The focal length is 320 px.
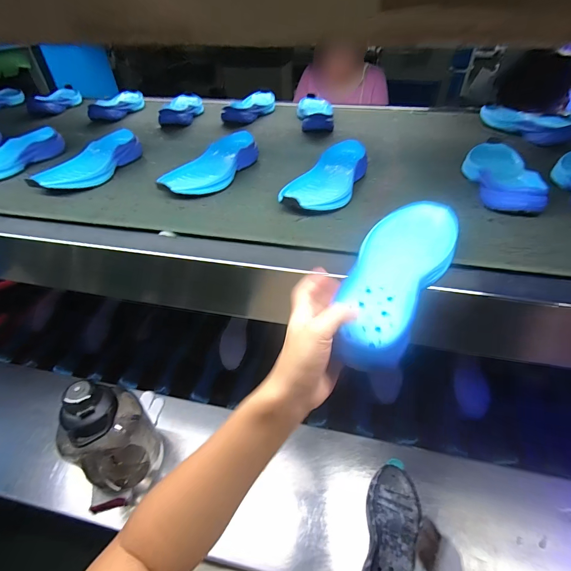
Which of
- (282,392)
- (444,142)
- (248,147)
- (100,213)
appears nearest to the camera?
(282,392)

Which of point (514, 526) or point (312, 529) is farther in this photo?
point (312, 529)

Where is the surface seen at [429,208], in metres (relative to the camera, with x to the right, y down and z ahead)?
(0.175, -0.093, 0.385)

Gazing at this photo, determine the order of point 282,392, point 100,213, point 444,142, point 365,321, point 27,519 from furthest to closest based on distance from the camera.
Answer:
point 27,519 → point 444,142 → point 100,213 → point 365,321 → point 282,392

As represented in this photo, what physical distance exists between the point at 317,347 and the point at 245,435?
3.65 inches

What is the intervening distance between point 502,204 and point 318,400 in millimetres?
390

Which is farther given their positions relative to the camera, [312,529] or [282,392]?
[312,529]

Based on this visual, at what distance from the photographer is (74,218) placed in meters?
0.460

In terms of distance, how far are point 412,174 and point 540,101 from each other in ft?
2.379

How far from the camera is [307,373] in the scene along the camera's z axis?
0.250 metres

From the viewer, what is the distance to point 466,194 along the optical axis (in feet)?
1.655

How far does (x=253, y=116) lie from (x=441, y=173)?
18.97 inches

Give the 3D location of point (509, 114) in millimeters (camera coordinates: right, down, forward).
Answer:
(523, -398, 738)

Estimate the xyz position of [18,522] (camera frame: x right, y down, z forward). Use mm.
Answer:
(-857, 762, 1018)

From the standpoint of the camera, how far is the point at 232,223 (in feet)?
1.474

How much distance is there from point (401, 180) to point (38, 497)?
0.831 metres

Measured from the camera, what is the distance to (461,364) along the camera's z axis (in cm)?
73.1

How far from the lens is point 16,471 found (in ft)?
1.862

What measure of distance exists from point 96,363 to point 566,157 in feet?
3.478

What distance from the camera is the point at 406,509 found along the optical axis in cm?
51.7

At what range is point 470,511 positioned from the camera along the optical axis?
0.516m

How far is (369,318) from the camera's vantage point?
0.298 metres

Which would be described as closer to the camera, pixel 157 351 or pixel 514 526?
pixel 514 526
